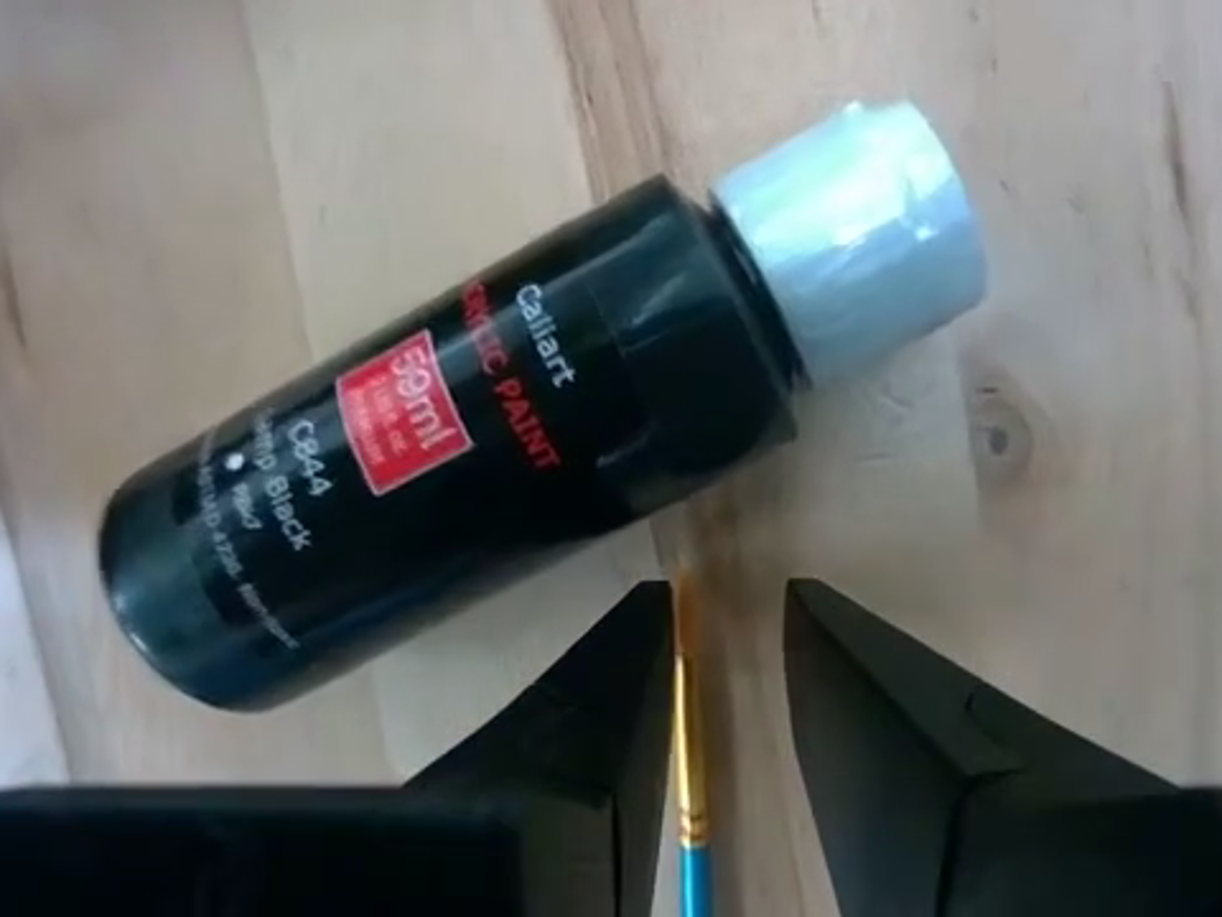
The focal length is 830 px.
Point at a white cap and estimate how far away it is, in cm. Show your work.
Position in the image: (843, 205)
Endpoints: (808, 130), (914, 336)
Size in the image = sqrt((914 - 808)^2 + (336 - 130)^2) = 232 px
Actual size ≈ 2.4 cm
Depth = focal length * actual size / size in the image = 830 * 2.4 / 232 = 8.6 cm
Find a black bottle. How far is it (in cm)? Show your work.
Position in the image: (579, 385)
Endpoints: (129, 635), (955, 178)
Size in the image = sqrt((955 - 129)^2 + (635 - 178)^2) = 944 px
Actual size ≈ 9.7 cm
Depth = focal length * actual size / size in the image = 830 * 9.7 / 944 = 8.5 cm
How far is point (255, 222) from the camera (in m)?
0.117
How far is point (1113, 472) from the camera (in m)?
0.106
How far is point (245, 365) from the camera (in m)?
0.118
